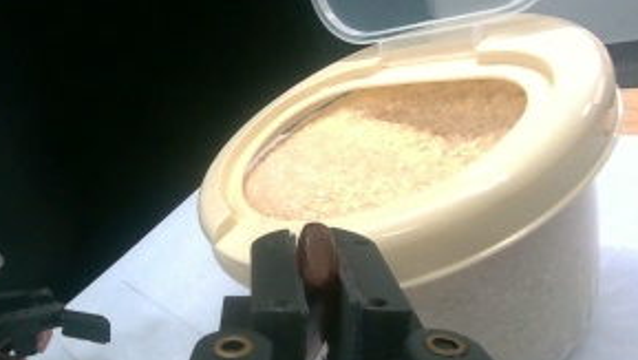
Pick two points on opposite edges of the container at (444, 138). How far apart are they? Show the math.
Physical span ≈ 18.5 cm
Edges: (288, 91), (595, 204)
Span in pixels = √((595 − 288)² + (204 − 91)²) = 327 px
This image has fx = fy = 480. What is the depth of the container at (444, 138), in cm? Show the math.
Distance = focal length × physical span / span in pixels = 480 × 18.5 / 327 = 27.2 cm
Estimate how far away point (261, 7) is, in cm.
142.3
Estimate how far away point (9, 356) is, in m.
0.39
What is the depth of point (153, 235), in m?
0.61
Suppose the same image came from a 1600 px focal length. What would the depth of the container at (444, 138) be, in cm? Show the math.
Distance = focal length × physical span / span in pixels = 1600 × 18.5 / 327 = 90.5 cm
